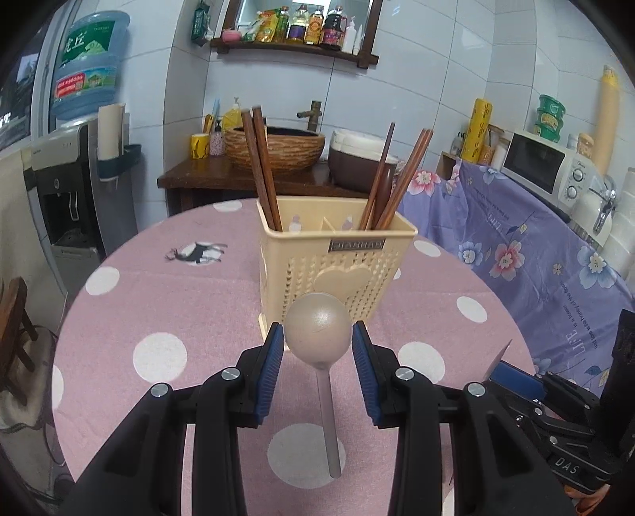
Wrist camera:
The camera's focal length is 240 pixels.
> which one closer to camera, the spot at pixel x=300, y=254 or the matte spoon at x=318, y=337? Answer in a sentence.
It looks like the matte spoon at x=318, y=337 is nearer.
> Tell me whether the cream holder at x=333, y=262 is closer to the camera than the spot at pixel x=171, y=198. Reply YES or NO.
YES
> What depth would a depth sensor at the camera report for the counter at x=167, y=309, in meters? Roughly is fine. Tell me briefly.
Estimated at 0.27 m.
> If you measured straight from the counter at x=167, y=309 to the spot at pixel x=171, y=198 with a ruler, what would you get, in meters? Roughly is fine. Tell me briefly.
About 0.71 m apart.
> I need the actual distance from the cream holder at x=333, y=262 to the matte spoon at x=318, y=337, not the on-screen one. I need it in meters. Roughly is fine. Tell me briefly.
~0.09 m
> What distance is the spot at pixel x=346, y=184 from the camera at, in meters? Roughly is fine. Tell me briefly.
Maybe 0.77 m.
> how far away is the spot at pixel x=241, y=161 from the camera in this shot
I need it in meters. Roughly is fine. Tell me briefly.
Maybe 0.75 m.
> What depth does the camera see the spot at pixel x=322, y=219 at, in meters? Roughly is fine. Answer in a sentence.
It's 0.25 m away.
